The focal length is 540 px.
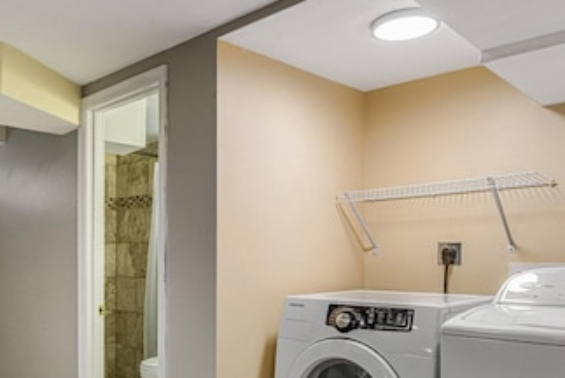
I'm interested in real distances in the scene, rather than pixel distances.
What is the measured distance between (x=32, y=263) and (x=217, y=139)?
67.1 inches

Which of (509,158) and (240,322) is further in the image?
(509,158)

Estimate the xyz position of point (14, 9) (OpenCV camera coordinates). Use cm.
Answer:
(-100, -67, 195)

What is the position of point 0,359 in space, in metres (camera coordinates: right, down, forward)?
(-1.95, 1.18, 3.32)

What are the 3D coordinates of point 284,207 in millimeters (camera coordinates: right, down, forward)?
(-4, 92, 2509)

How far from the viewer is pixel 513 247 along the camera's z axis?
2588 millimetres

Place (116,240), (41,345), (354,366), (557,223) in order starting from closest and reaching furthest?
(354,366) → (557,223) → (41,345) → (116,240)

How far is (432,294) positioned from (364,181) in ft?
2.42

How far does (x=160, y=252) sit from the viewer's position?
94.5 inches

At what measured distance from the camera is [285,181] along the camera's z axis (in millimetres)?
2535

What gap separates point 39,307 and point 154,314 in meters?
0.97

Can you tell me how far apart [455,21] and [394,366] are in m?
1.13

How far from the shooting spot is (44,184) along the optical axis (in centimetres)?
310

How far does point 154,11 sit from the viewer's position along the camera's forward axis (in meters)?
2.08

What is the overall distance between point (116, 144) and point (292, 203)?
4.89 feet

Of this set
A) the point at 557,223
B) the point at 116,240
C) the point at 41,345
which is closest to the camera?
the point at 557,223

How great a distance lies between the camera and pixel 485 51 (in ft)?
6.71

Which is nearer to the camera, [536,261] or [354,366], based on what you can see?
[354,366]

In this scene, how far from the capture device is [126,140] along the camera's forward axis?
341 centimetres

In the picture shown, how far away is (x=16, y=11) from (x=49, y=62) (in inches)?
22.3

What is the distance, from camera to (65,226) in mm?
2890

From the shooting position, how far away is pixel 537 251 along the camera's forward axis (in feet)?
8.32
